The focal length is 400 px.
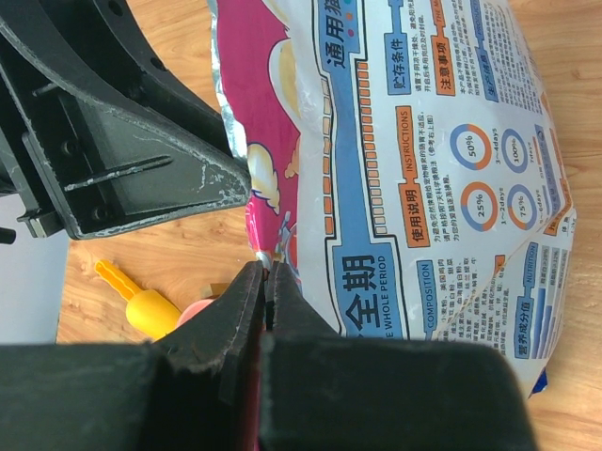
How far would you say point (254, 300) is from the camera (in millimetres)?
105

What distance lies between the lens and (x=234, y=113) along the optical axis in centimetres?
14.1

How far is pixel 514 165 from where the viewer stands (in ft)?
0.702

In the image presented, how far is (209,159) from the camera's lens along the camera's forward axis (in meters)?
0.148

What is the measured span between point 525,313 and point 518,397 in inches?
9.52

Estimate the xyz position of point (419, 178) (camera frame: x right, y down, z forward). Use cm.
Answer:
(5.5, -2.2, 19.1)

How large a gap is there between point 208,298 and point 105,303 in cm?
26.1

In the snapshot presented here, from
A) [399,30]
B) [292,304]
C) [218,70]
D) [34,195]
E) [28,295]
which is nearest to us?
[292,304]

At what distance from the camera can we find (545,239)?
249 millimetres

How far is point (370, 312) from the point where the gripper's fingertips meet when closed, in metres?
0.055

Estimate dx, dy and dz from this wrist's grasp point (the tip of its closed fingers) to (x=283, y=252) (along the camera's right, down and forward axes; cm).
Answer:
(0.8, -0.7, 0.3)

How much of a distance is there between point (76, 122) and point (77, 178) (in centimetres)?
2.3

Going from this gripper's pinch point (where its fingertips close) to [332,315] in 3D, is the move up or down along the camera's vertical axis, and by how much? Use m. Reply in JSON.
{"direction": "down", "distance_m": 0.020}

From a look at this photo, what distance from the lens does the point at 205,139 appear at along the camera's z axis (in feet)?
0.568

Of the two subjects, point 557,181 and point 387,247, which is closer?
point 387,247

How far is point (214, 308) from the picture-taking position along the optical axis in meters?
0.098

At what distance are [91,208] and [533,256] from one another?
0.242m

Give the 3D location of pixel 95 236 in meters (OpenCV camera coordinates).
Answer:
(-0.089, 0.005, 0.168)

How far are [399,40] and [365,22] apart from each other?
0.061ft

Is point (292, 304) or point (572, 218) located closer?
point (292, 304)

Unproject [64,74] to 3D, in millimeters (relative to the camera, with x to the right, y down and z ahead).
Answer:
(-87, -55, 142)

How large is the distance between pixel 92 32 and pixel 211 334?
158 millimetres

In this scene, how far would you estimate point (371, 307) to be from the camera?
0.575 feet

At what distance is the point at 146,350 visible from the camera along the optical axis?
1.41 inches

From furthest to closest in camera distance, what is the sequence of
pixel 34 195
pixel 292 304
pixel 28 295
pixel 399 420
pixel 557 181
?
1. pixel 28 295
2. pixel 557 181
3. pixel 34 195
4. pixel 292 304
5. pixel 399 420

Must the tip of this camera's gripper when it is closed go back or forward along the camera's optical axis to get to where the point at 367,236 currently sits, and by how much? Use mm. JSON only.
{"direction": "forward", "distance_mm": 30}

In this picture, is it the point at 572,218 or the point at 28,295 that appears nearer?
the point at 572,218
